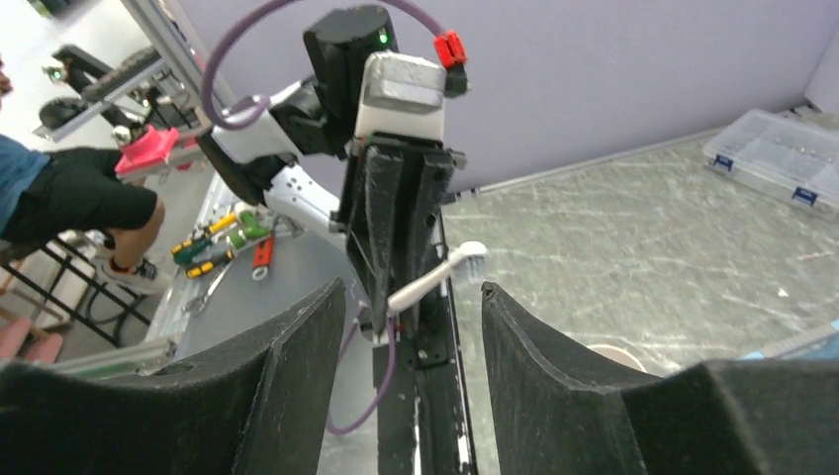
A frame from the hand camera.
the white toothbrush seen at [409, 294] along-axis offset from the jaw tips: 7 centimetres
